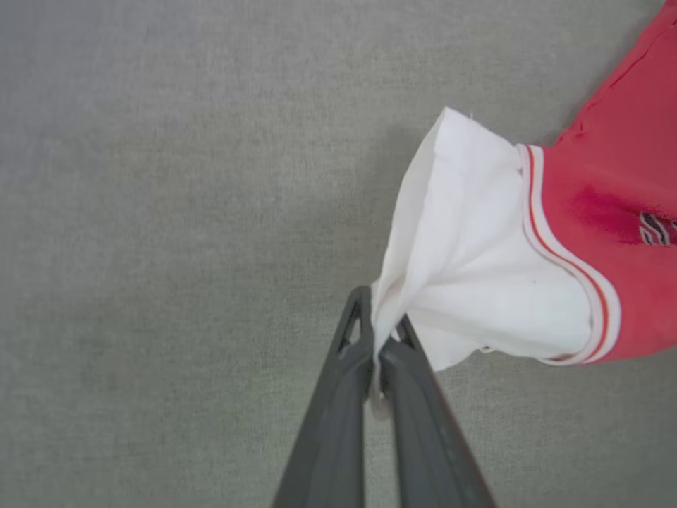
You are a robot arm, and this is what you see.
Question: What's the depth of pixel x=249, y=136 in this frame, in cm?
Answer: 18.8 cm

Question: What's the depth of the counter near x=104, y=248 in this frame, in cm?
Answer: 17.7 cm

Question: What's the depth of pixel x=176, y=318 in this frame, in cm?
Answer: 17.3 cm

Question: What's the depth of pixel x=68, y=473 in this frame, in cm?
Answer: 16.8 cm

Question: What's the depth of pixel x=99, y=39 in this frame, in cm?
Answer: 19.9 cm

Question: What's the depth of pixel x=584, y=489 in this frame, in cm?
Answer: 18.5 cm

